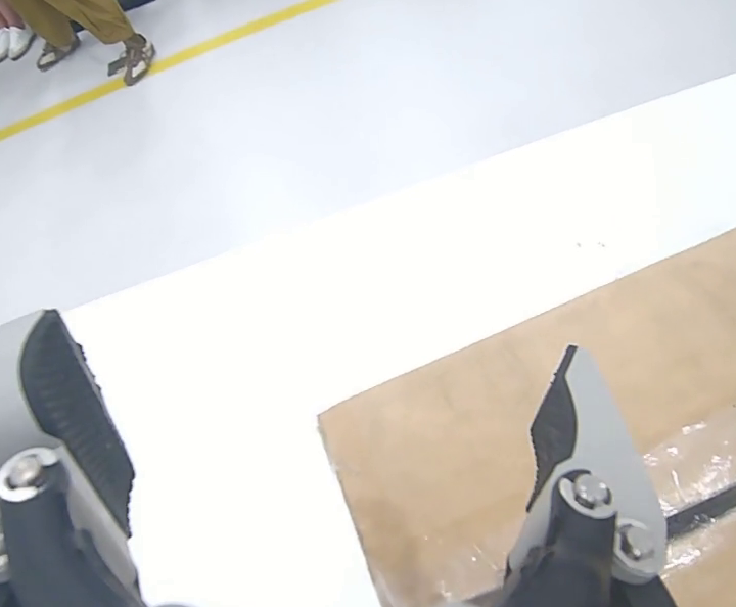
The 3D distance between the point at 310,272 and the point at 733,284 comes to 15 inches.
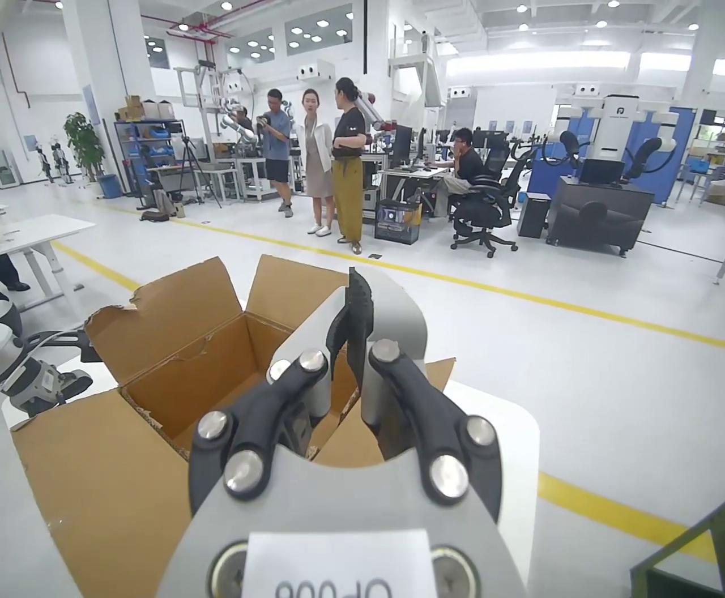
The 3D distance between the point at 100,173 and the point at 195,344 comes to 250 inches.
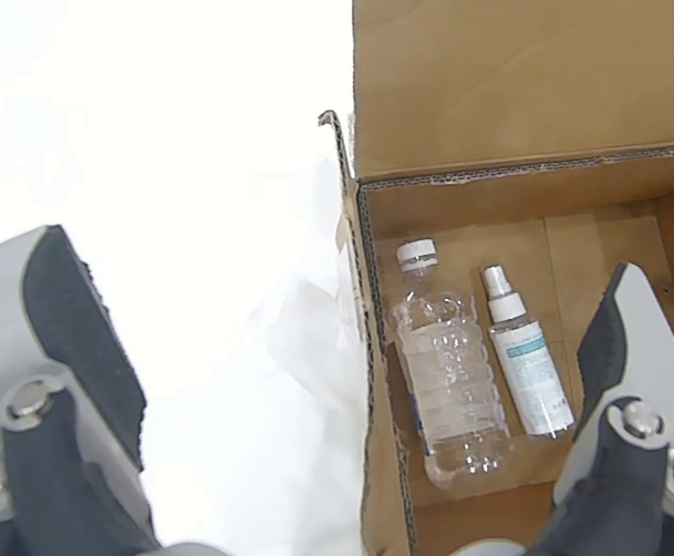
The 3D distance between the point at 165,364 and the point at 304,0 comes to 13 inches.
